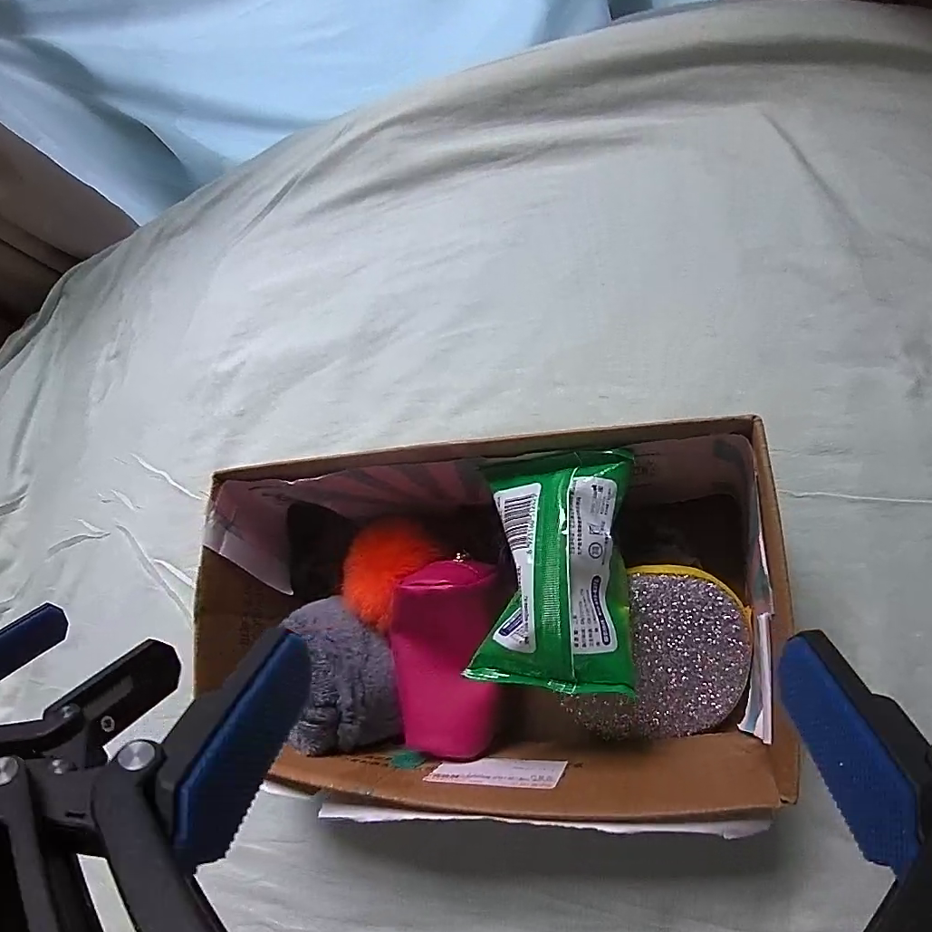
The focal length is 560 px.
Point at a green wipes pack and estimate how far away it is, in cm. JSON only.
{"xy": [562, 634], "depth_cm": 21.3}
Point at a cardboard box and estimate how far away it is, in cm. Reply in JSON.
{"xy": [738, 769], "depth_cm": 20.5}
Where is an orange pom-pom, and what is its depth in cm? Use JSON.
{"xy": [391, 548], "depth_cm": 29.3}
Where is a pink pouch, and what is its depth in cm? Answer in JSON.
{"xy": [446, 605], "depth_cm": 25.2}
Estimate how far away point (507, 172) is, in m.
0.435
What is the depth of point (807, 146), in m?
0.357
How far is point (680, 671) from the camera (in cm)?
24.5
